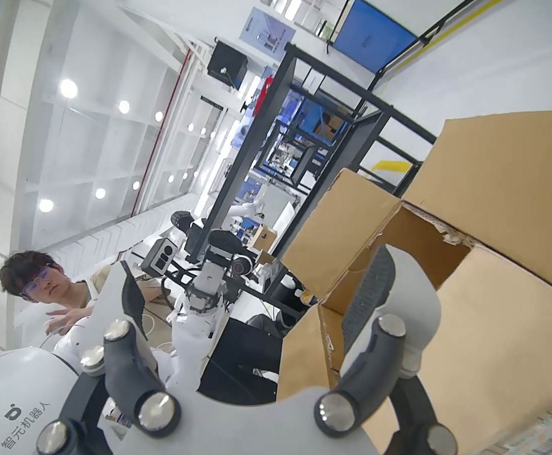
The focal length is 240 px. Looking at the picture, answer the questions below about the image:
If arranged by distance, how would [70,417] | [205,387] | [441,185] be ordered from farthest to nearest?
[205,387] → [441,185] → [70,417]

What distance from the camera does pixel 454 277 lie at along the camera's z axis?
8.60 inches

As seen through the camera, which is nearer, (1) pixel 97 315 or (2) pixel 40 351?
(1) pixel 97 315

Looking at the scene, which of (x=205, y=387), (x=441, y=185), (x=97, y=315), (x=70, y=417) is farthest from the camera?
(x=205, y=387)

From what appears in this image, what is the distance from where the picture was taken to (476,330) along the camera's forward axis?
6.95 inches

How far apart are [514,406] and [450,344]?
58 millimetres

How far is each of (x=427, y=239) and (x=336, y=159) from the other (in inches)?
25.18

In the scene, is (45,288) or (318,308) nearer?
(318,308)

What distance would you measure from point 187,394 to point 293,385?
361 mm

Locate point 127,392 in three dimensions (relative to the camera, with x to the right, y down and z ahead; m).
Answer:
(-0.039, 0.044, 0.059)

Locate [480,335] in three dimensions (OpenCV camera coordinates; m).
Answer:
(0.147, 0.078, 0.172)

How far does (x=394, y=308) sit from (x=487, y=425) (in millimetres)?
149

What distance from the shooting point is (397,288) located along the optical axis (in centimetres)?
8.1

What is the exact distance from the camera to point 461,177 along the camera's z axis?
0.268 m

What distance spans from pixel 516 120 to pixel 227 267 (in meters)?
0.404

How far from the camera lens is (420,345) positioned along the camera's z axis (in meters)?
0.077

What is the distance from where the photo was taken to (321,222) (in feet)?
1.491

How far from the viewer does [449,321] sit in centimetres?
19.9

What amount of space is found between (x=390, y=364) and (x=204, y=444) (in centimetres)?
5.1

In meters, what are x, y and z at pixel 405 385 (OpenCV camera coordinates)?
(0.042, 0.052, 0.078)

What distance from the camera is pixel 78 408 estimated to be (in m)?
0.062

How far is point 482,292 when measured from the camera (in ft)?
0.612

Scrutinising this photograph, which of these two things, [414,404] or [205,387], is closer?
[414,404]
